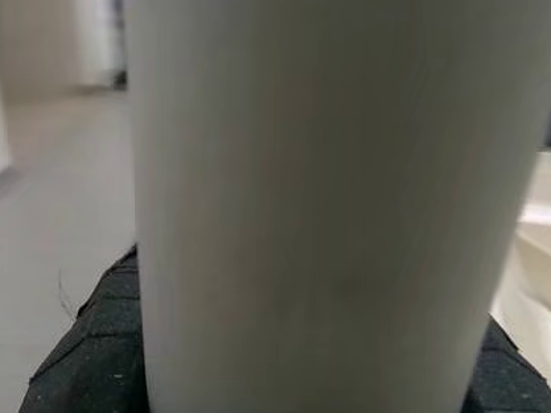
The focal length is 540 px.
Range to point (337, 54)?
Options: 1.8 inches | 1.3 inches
1.8 inches
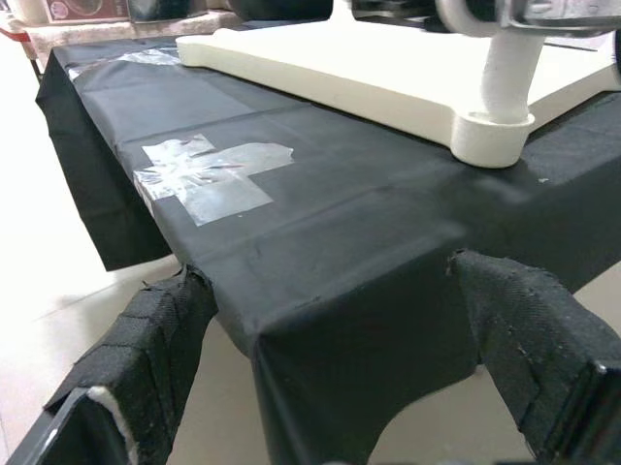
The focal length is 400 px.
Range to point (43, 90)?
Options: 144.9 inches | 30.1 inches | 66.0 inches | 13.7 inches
30.1 inches
